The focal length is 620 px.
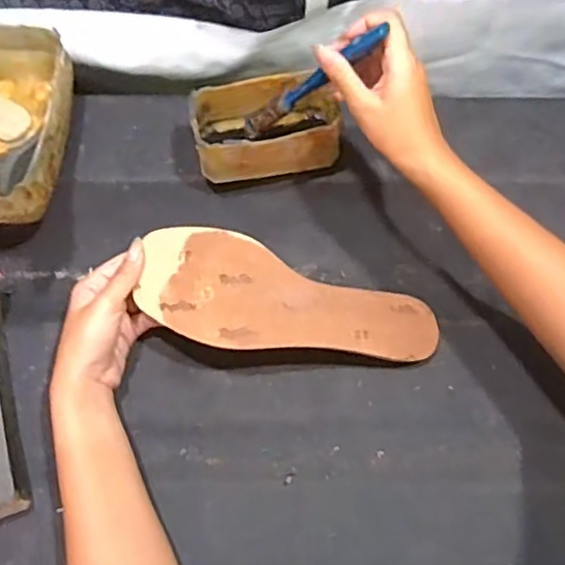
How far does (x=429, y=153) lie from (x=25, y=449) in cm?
37.1

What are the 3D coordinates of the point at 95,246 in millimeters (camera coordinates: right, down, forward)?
(-172, -33, 573)

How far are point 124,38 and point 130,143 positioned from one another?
0.747 ft

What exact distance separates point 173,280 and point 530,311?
0.833 ft

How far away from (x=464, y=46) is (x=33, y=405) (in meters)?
0.670

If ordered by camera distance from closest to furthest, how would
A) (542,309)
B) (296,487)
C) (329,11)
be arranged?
(542,309), (296,487), (329,11)

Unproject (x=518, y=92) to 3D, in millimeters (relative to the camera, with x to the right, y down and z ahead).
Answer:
(337, -271, 863)

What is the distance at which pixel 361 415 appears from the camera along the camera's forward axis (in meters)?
0.480

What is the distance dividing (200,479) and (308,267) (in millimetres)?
205

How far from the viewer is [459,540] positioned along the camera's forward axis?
1.436 feet

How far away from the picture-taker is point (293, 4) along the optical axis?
2.213 feet

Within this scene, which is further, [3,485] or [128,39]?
[128,39]

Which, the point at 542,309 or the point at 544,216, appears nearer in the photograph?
the point at 542,309

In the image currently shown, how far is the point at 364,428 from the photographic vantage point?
0.475 meters

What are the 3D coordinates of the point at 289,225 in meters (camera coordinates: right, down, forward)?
(0.006, -0.053, 0.571)

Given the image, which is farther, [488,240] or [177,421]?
[177,421]

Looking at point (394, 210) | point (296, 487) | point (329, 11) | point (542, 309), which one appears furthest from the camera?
point (329, 11)

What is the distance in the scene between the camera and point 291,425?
0.478 m

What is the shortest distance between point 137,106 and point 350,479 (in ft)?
1.291

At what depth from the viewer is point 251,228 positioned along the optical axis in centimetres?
56.9

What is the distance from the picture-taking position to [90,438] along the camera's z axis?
0.433 metres

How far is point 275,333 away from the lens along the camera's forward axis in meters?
0.456

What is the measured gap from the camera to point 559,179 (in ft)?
1.868
